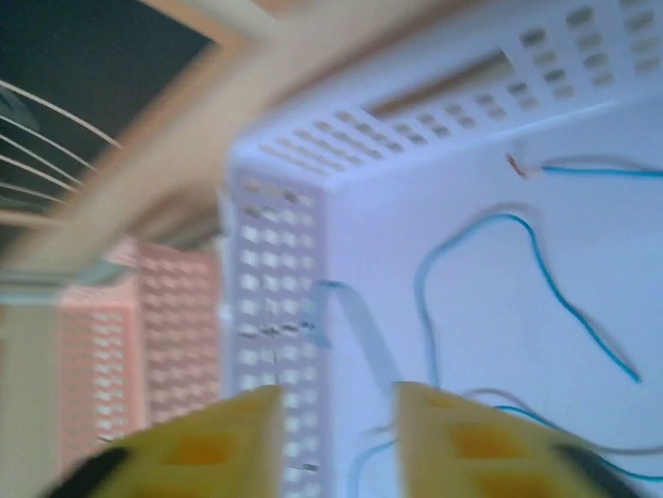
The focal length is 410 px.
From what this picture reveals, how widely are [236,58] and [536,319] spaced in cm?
20.6

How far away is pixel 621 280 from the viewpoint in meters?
0.176

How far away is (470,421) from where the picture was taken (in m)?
0.071

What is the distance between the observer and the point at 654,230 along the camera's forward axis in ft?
0.557

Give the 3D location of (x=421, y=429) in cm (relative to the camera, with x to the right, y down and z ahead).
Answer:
(1.5, 3.0, 6.9)

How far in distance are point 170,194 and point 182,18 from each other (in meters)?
0.216

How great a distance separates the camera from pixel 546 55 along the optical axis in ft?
0.516

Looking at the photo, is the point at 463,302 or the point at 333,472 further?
the point at 333,472

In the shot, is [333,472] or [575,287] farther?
[333,472]

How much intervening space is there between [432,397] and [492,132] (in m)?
0.172

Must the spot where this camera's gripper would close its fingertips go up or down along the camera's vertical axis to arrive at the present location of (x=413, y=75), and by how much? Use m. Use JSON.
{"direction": "up", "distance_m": 0.110}

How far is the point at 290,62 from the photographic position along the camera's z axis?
0.229 meters

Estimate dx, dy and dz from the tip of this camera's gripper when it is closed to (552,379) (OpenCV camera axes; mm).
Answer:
(102, 25, 98)

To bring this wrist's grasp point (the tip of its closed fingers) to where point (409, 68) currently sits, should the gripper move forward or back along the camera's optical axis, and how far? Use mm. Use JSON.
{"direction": "forward", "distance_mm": 76}

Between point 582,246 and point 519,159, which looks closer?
point 582,246

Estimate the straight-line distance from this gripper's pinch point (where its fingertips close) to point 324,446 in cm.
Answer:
19.9

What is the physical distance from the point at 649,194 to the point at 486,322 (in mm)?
91

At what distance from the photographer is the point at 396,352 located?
9.75 inches

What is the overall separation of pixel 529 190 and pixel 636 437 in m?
0.117

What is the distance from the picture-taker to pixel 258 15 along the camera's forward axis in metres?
0.195

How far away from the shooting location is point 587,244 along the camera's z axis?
0.185 metres

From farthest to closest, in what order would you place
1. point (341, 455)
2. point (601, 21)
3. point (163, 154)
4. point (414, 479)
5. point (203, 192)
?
point (203, 192) → point (163, 154) → point (341, 455) → point (601, 21) → point (414, 479)

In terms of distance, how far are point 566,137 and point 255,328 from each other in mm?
194

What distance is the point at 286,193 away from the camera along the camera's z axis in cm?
26.9

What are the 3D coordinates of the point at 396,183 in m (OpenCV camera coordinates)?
(0.041, -0.044, 0.257)

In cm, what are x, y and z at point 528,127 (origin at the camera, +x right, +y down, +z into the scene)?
(9.8, -6.3, 20.2)

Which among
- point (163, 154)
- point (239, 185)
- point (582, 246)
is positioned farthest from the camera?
point (163, 154)
